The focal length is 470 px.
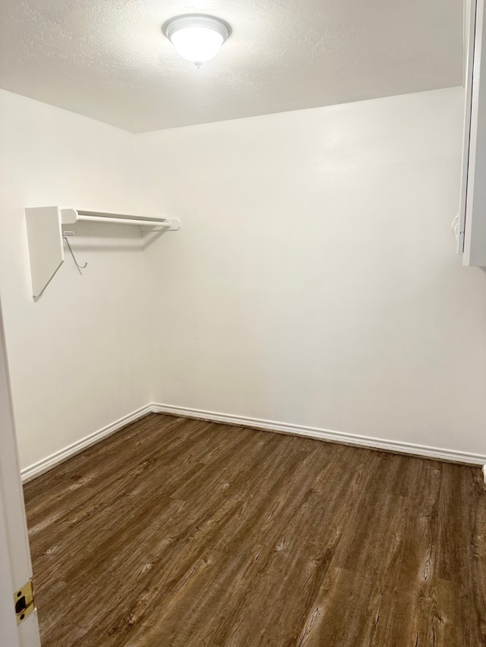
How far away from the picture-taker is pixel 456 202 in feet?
9.39

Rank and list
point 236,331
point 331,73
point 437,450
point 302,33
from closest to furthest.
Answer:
point 302,33 → point 331,73 → point 437,450 → point 236,331

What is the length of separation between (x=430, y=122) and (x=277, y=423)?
2.29 m

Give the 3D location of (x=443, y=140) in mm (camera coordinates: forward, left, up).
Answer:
(2834, -1204, 1101)

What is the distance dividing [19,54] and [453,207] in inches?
97.7

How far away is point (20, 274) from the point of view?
282 centimetres

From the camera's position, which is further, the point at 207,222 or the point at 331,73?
the point at 207,222

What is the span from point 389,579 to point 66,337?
2.37m

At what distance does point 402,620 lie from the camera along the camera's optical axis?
178 cm

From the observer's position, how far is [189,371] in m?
3.89

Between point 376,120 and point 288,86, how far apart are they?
65 cm

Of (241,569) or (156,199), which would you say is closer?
(241,569)

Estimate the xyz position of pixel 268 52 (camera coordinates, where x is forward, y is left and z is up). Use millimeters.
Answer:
(2264, -122, 1303)

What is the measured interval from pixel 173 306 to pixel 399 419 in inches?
76.0

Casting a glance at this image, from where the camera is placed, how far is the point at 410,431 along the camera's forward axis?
10.4 feet

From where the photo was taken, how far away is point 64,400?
3.18 metres

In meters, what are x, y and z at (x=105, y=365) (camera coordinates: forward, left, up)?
(3.55, 1.03, -0.31)

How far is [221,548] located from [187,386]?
5.97 ft

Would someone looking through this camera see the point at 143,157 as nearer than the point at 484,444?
No

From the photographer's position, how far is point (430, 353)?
10.00 feet

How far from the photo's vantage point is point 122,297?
370 cm

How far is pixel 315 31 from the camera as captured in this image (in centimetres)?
205

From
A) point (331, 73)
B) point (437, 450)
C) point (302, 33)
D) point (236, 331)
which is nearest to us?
point (302, 33)
